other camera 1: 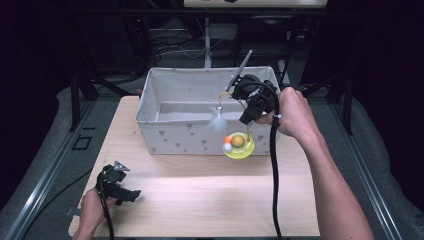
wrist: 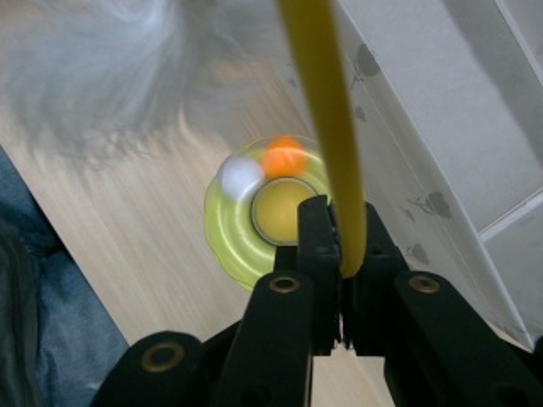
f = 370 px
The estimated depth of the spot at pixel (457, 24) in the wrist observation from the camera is 40.4 centimeters.
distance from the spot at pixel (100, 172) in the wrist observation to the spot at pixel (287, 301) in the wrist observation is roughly 36.6 centimeters
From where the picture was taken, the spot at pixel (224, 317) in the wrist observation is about 39.0 centimeters away.
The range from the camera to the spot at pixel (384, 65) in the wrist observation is 39.9 centimeters.
